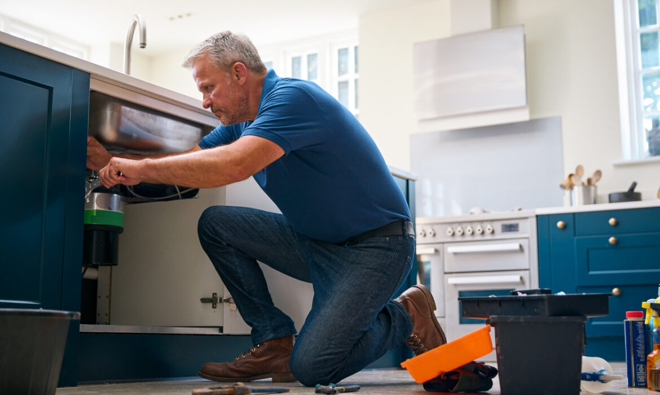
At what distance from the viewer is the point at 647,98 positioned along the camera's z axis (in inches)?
184

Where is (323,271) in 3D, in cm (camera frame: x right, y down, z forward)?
(-2, 22, 209)

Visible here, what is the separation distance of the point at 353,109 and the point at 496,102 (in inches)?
59.7

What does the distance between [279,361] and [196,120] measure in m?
0.82

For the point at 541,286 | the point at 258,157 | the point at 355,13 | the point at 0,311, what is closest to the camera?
the point at 0,311

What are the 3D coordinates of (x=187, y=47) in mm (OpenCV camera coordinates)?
(-1343, -1407, 6582)

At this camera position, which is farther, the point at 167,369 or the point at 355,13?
the point at 355,13

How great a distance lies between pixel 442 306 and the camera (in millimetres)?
4262

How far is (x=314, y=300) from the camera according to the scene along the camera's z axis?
2.05 m

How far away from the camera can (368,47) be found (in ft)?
18.6

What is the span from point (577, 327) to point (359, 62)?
4417 mm

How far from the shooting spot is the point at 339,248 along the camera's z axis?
205 centimetres

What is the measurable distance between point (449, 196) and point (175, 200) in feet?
9.81

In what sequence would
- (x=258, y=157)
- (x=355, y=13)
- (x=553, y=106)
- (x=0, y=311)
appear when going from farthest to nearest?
(x=355, y=13) > (x=553, y=106) > (x=258, y=157) > (x=0, y=311)

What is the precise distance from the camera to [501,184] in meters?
4.90

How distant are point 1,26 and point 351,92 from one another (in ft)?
9.84

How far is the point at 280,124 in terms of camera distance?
1703mm

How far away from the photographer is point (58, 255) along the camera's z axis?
1.76m

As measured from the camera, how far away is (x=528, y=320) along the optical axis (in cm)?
149

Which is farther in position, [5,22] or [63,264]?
[5,22]

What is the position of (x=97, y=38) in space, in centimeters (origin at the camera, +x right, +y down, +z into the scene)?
(-210, -144, 633)

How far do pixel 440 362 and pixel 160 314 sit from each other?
3.77ft

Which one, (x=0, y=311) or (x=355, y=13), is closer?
(x=0, y=311)
